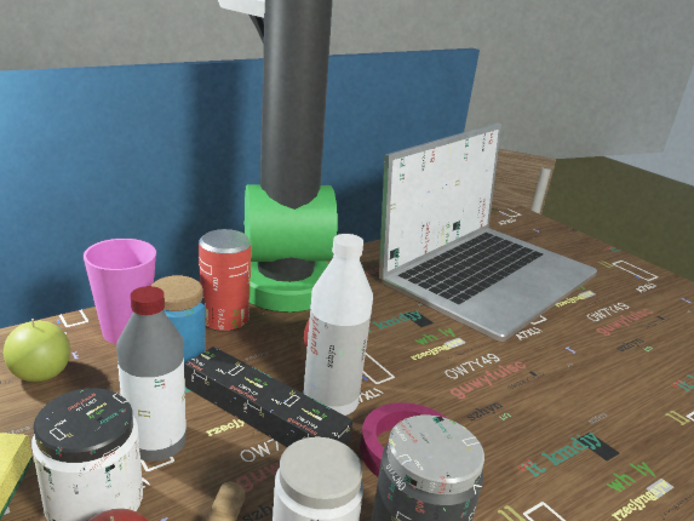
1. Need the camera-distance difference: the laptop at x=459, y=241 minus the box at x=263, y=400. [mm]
469
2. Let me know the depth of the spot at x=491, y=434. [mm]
703
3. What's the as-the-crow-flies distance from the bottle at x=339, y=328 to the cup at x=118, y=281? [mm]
274
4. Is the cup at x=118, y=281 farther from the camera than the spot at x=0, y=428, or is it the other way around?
cup at x=118, y=281
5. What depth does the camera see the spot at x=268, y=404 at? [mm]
652
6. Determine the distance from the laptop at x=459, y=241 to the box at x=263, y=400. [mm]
576
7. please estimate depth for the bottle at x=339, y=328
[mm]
646
